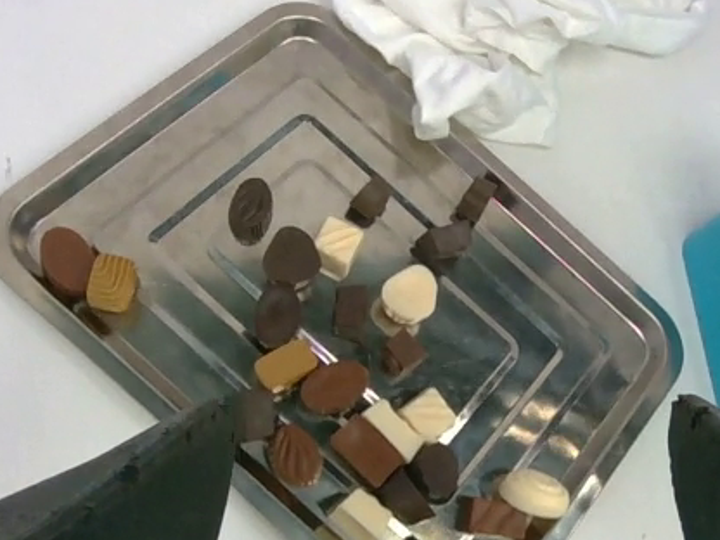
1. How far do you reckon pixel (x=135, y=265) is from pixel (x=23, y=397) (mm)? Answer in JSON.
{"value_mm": 87}
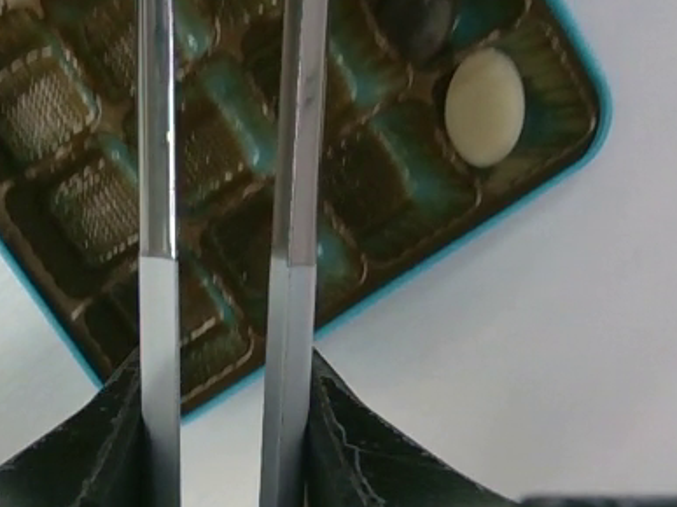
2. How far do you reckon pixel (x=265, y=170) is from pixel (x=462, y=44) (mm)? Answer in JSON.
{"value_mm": 78}
